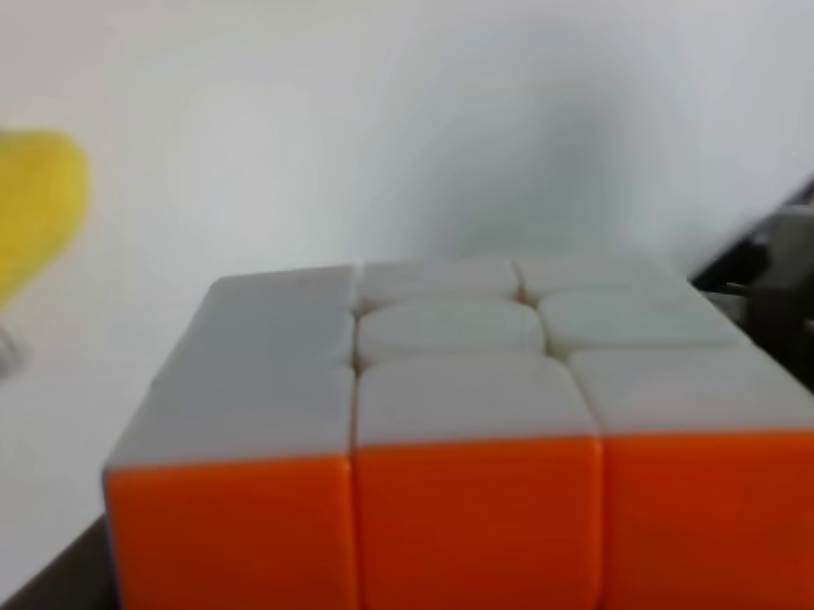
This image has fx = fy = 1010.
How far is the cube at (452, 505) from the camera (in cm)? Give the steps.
Actual span: about 1.7 cm
Edge pixels: (360, 509), (601, 499)
Span in the image = sqrt((601 - 360)^2 + (509 - 499)^2) = 241 px
Distance from the camera = focal length * actual span / span in the image = 1010 * 1.7 / 241 = 7.1 cm
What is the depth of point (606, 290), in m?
0.104
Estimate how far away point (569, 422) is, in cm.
7.4
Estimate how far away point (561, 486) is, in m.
0.072
